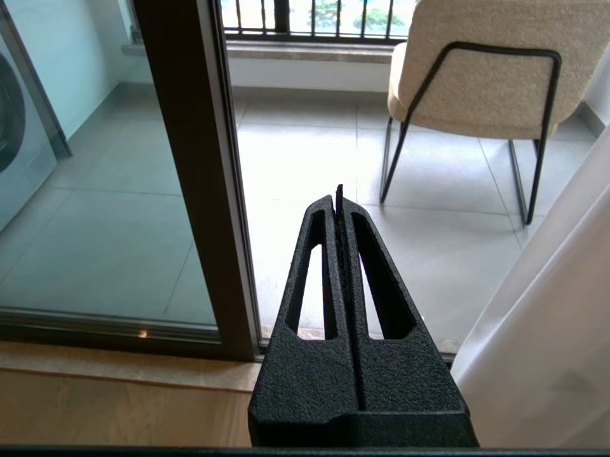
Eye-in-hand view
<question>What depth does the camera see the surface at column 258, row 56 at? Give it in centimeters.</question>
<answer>221</answer>
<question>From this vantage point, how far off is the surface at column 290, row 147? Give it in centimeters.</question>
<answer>202</answer>
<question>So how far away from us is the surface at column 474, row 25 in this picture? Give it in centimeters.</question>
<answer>118</answer>
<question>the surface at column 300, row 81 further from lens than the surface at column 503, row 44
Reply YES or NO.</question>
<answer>YES</answer>
